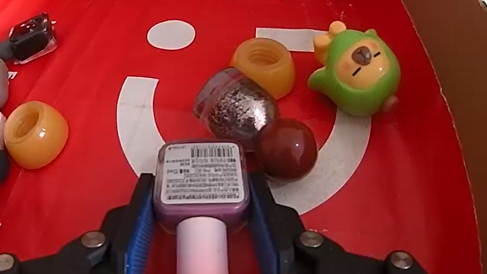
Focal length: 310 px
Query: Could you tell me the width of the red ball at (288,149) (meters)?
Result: About 0.026 m.
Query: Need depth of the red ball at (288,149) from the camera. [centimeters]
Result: 11.7 cm from the camera.
